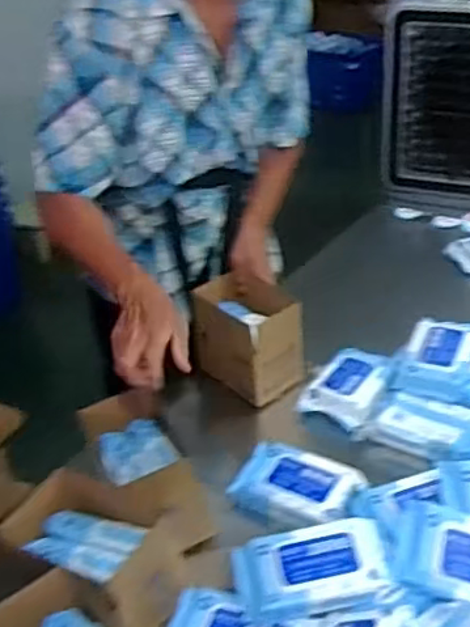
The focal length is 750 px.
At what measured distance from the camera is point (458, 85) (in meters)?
2.453

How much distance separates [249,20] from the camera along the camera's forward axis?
3.812ft

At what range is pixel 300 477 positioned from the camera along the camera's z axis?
1035 mm

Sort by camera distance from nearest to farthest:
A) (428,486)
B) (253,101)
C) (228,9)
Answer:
(428,486), (228,9), (253,101)

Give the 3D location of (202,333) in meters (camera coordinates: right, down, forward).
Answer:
(-0.054, 0.034, 1.276)

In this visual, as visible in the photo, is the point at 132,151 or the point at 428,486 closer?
the point at 428,486

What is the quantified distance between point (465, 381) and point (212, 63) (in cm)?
63.2

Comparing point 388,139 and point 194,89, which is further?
point 388,139

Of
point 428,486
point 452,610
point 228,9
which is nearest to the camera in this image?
point 452,610

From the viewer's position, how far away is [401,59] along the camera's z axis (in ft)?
7.959

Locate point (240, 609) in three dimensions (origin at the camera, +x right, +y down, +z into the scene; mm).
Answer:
(7, 345, 862)

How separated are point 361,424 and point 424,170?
5.607 feet

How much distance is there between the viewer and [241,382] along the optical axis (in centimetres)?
128.2

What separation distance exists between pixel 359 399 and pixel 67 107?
0.616 m

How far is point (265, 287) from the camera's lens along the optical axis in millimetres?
1267

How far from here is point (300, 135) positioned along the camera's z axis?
1.385 m

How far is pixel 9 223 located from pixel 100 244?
68.94 inches

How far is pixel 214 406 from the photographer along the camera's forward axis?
1.328 meters

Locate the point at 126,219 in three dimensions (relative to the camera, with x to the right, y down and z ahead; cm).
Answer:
(-17.7, -15.5, 125.0)

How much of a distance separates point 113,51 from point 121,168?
0.175 meters

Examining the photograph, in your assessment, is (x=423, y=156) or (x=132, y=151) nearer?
(x=132, y=151)

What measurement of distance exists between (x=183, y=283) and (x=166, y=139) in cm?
25.1

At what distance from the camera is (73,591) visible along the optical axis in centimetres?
80.2
